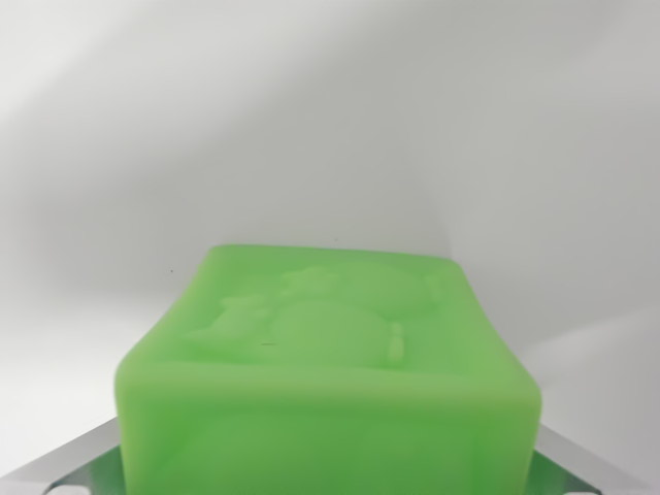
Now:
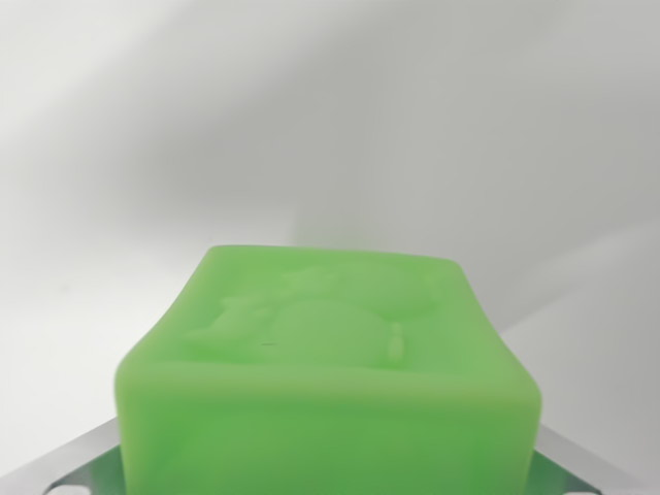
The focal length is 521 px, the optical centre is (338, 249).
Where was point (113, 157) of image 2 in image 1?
[53, 171]
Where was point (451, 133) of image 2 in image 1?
[479, 141]
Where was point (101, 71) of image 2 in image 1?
[35, 63]
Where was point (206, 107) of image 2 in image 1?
[169, 109]
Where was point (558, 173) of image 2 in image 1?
[614, 191]
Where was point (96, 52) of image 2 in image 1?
[27, 39]
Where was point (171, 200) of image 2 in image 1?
[128, 225]
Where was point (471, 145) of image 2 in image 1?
[505, 156]
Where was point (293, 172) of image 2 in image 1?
[280, 190]
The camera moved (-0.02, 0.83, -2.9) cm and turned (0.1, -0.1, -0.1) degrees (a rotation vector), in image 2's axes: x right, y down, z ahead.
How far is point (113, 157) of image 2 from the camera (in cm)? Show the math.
In image 1: (53, 171)
Lens distortion: small
Corrected for the turn = (53, 171) rotated by (-0.1, 0.1, 0.1) degrees = (54, 172)
Parallax in x = 54 - 113 = -59 px
Pixels from centre = 54 - 338 = -284 px
Depth = (focal length * move right - pixels from centre * move ahead) / parallax = (521 * (-0.02) - (-284) * (-2.9)) / (-59) = (-10.42 - 823.6) / (-59) = -834.02 / (-59) = 14.1 cm
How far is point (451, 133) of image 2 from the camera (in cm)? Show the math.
In image 1: (479, 141)
Lens distortion: small
Corrected for the turn = (479, 141) rotated by (-0.1, 0.1, 0.1) degrees = (480, 142)
Parallax in x = 480 - 451 = 29 px
Pixels from centre = 480 - 338 = 142 px
Depth = (focal length * move right - pixels from centre * move ahead) / parallax = (521 * (-0.02) - 142 * (-2.9)) / 29 = (-10.42 - (-411.8)) / 29 = 401.38 / 29 = 13.8 cm
